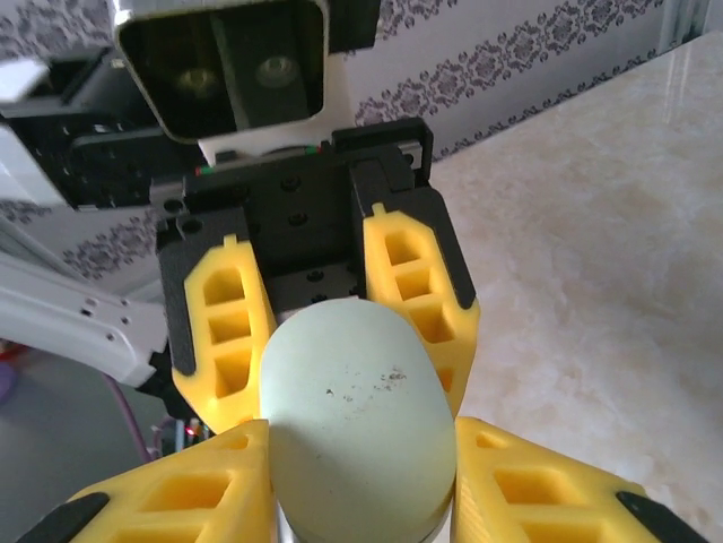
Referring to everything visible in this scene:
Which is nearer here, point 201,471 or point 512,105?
point 201,471

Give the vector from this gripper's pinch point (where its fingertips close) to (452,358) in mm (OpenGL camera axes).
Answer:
(23, 14, -23)

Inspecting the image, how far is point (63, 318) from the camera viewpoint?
1.111 ft

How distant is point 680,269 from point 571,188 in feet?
0.522

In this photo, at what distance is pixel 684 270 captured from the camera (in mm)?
424

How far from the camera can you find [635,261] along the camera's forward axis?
0.448m

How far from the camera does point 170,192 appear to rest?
0.143m

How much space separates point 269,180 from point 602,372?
371mm

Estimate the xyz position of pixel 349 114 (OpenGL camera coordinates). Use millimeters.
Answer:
(-4, 55, -152)

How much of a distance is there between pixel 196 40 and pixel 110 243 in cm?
68.8

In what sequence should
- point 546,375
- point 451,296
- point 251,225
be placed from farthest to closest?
point 546,375, point 251,225, point 451,296

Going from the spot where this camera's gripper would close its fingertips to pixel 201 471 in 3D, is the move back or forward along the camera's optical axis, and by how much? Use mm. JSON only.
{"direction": "back", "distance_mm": 23}

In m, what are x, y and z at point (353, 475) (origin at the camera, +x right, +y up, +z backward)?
(-0.002, -0.037, -0.083)

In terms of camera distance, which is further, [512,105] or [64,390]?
[512,105]

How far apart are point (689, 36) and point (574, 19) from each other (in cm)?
19.0

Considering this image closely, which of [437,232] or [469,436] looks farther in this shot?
[437,232]

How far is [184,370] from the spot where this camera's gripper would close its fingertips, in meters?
0.050

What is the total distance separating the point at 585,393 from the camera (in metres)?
0.388

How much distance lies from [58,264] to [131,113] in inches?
23.98

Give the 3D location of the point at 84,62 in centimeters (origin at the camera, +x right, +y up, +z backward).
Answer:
(-13.9, 10.7, -22.0)

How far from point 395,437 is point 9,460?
2.181 feet

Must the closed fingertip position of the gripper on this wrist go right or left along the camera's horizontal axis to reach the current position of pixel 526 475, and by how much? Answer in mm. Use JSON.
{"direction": "right", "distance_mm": 26}

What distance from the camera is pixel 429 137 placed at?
15.5 cm

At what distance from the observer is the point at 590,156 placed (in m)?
0.558

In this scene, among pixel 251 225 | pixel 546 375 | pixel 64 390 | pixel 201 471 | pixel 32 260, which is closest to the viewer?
pixel 201 471

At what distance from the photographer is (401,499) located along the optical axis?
0.264ft

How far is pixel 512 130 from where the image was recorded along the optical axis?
64.3cm
